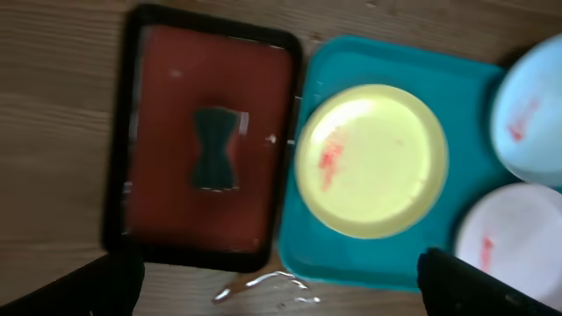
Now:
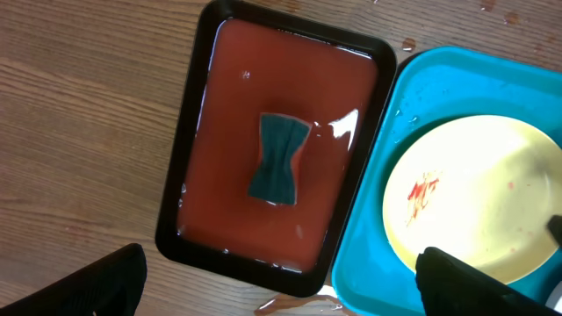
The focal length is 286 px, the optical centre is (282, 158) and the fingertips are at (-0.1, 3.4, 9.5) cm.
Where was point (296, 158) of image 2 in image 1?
[230, 145]
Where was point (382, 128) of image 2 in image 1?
[301, 110]
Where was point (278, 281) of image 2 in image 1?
[229, 262]
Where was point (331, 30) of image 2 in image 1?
[245, 28]
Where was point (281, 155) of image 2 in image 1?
[216, 144]
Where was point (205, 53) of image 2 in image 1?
[131, 58]
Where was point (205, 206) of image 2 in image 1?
[151, 204]
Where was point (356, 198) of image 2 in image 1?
[288, 175]
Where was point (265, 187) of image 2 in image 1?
[206, 176]
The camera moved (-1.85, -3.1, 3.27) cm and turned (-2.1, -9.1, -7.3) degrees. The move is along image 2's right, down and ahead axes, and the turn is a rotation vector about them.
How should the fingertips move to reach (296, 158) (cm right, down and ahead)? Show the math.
Same point in image 1: (230, 145)
Lens distortion: small
With the camera's turn undone = (230, 145) rotated by (2.1, 9.1, 7.3) degrees = (278, 131)
Disparity in y = 131 - 158 = -27 px
Pixels from centre = 131 - 158 = -27 px
Depth = (focal length * move down - pixels from centre * move ahead) / disparity = (286 * (-3.1) - (-27) * 3.27) / (-27) = (-886.6 - (-88.29)) / (-27) = -798.31 / (-27) = 29.6 cm
Right of the camera = (x - centre x) * depth / focal length = (296 - 282) * 29.6 / 286 = 1.4 cm
Down from the camera = (y - centre y) * depth / focal length = (158 - 158) * 29.6 / 286 = 0.0 cm
Offset = (right, down, depth) - fingertips = (1.4, 0.0, 29.6) - (-0.1, 3.4, 9.5) = (1.5, -3.4, 20.1) cm
Between the fingers? no
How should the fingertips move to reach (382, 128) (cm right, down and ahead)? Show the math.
Same point in image 1: (301, 110)
Lens distortion: small
With the camera's turn undone = (301, 110) rotated by (2.1, 9.1, 7.3) degrees = (355, 104)
Disparity in x = 355 - 382 = -27 px
Pixels from centre = 355 - 282 = 73 px
Depth = (focal length * move right - pixels from centre * move ahead) / disparity = (286 * (-1.85) - 73 * 3.27) / (-27) = (-529.1 - 238.71) / (-27) = -767.81 / (-27) = 28.4 cm
Right of the camera = (x - centre x) * depth / focal length = (382 - 282) * 28.4 / 286 = 9.9 cm
Down from the camera = (y - centre y) * depth / focal length = (128 - 158) * 28.4 / 286 = -3.0 cm
Offset = (right, down, depth) - fingertips = (9.9, -3.0, 28.4) - (-0.1, 3.4, 9.5) = (10.0, -6.4, 18.9) cm
Between the fingers? no
